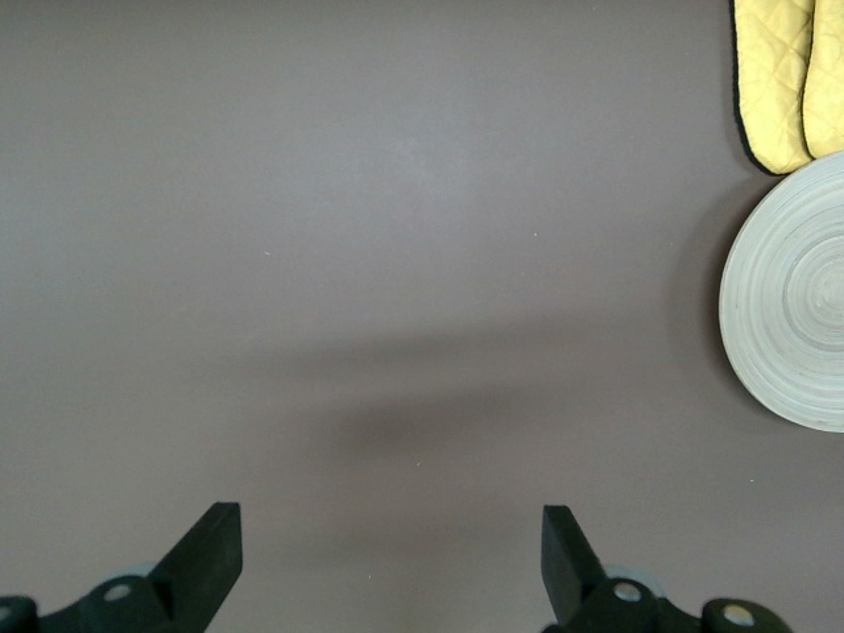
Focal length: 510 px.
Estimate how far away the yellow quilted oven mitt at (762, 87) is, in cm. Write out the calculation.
Actual size: about 6.1 cm
Edge pixels: (737, 87), (802, 87)
Apparent size = 802 - 737 = 65 px
Distance from the camera = focal length * actual size / apparent size = 510 * 6.1 / 65 = 47.9 cm
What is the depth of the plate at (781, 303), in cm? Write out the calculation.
Actual size: about 24.5 cm
Edge pixels: (781, 182), (781, 416)
Apparent size = 416 - 182 = 234 px
Distance from the camera = focal length * actual size / apparent size = 510 * 24.5 / 234 = 53.4 cm
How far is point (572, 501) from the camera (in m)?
0.58
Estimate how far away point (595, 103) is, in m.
0.52
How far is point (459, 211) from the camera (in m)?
0.53
